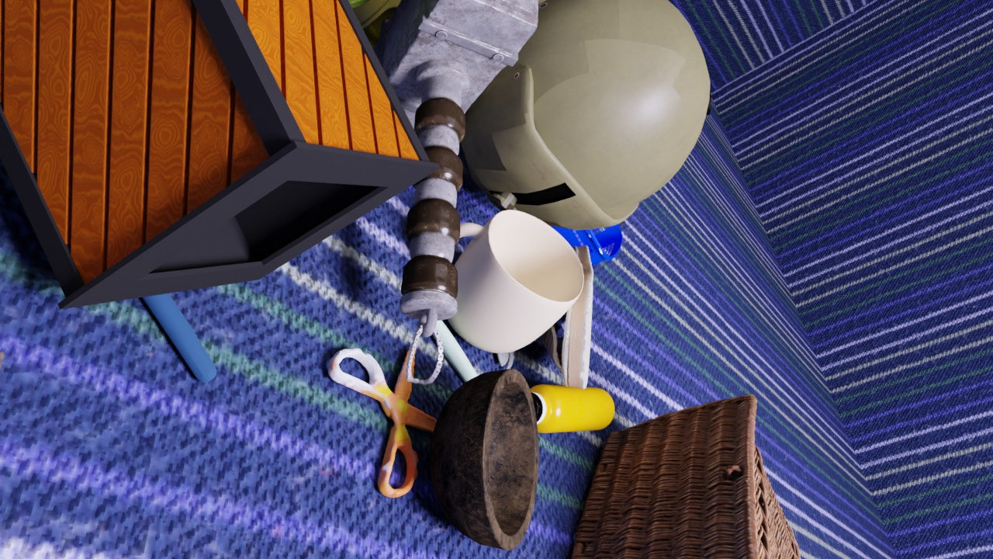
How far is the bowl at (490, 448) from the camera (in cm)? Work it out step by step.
Endpoints: (492, 371), (492, 547)
Physical size ≈ 12.4 cm
Size in pixels = 547 - 371 = 176 px
Focal length ≈ 710 px
Distance from the camera = focal length · physical size / size in pixels = 710 · 12.4 / 176 = 50.0 cm
